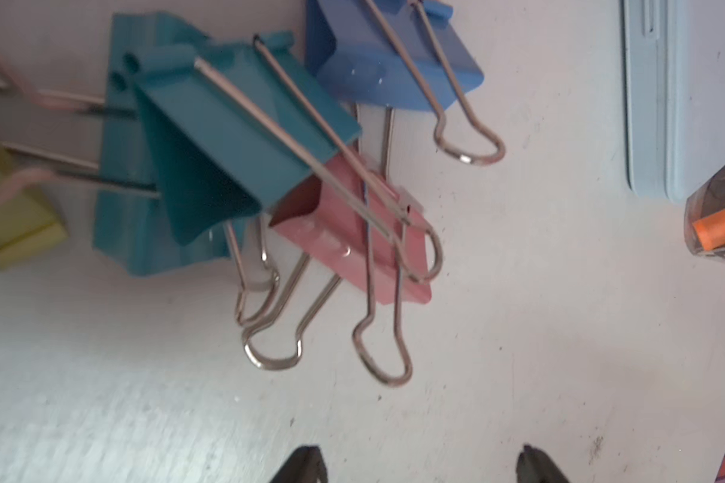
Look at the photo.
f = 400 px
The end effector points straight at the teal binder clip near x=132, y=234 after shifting 59 mm left and 52 mm up.
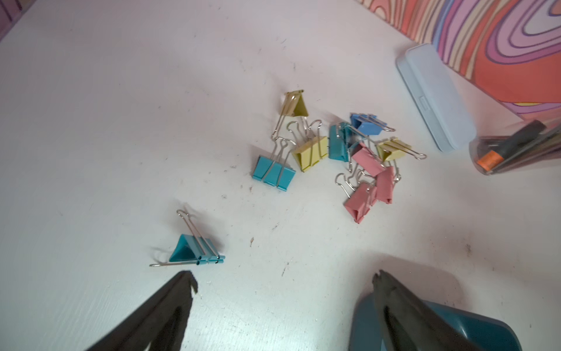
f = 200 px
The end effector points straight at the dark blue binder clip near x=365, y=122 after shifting 136 mm right and 13 mm up.
